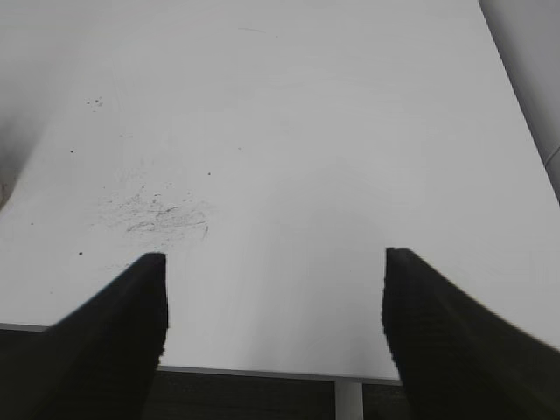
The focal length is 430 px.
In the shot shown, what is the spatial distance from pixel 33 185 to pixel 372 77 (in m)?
0.389

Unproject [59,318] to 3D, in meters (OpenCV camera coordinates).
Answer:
(-0.174, 0.098, 0.339)

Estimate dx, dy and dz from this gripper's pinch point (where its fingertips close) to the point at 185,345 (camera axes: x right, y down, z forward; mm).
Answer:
(-72, 90, 208)

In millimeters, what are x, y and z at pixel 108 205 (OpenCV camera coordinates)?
(-163, 11, 403)

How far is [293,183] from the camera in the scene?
42.5 centimetres

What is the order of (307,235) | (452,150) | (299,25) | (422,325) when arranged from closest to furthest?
(422,325), (307,235), (452,150), (299,25)

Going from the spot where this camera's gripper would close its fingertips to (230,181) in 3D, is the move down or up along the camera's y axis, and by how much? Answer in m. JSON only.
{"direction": "up", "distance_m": 0.038}

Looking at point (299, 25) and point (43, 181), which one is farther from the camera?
point (299, 25)

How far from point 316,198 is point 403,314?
0.312 meters

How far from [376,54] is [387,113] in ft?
0.353

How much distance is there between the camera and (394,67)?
1.762 feet

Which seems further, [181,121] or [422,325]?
[181,121]

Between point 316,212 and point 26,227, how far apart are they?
10.28 inches

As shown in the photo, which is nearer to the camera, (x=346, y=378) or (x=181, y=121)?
(x=346, y=378)

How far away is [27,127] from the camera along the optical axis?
1.508ft

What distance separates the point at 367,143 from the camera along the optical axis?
459 mm

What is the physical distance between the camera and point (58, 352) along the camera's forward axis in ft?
0.240

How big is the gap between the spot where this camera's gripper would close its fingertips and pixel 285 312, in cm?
23.6

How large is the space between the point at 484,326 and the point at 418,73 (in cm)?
50.1

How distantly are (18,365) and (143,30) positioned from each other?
572mm

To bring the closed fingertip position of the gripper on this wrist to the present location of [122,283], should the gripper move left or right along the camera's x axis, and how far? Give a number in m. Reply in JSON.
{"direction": "left", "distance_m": 0.035}

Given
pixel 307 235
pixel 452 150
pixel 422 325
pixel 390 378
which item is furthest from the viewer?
pixel 452 150

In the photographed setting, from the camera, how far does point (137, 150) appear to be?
445 millimetres

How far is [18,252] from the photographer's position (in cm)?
37.1

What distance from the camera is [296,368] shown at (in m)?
0.322

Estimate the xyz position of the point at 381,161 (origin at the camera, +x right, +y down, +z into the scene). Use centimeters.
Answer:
(10.3, -3.4, 44.5)

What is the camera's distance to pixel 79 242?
14.91 inches
